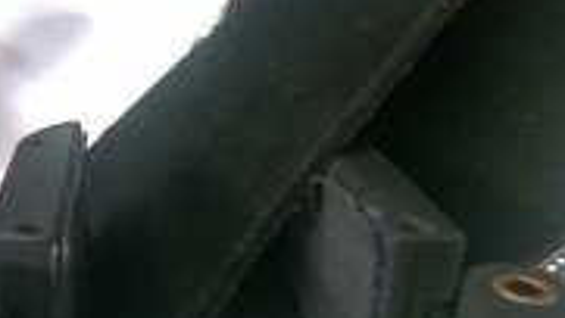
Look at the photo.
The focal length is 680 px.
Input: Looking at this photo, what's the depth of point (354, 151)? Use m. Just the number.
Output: 0.095
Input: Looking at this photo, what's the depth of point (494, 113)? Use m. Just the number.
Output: 0.102
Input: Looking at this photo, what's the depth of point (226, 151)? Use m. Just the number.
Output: 0.100
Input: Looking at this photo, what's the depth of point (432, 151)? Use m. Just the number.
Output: 0.105
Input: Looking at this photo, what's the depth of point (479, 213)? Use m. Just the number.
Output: 0.098
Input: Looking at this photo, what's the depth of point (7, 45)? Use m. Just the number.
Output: 0.266
